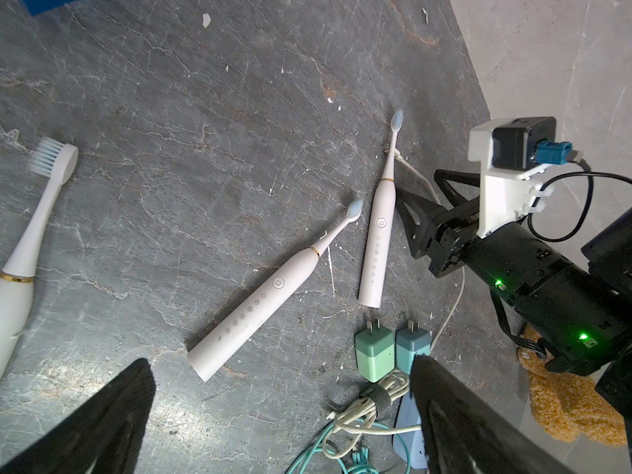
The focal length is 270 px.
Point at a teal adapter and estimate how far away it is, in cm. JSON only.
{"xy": [412, 338], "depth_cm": 33.7}
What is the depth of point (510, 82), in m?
0.429
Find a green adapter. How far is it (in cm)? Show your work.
Location: (375, 341)
Endpoints: (356, 352), (394, 349)
Size in the image = √((394 − 356)² + (352 − 349)²) = 38 px
Real size ≈ 4.5 cm
Distance from the camera = focal length × real size ÷ size in the image = 270 × 4.5 ÷ 38 = 32.0 cm
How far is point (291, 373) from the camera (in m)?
0.266
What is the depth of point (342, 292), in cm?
29.9
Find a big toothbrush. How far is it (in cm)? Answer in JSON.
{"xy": [215, 349], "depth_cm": 20.1}
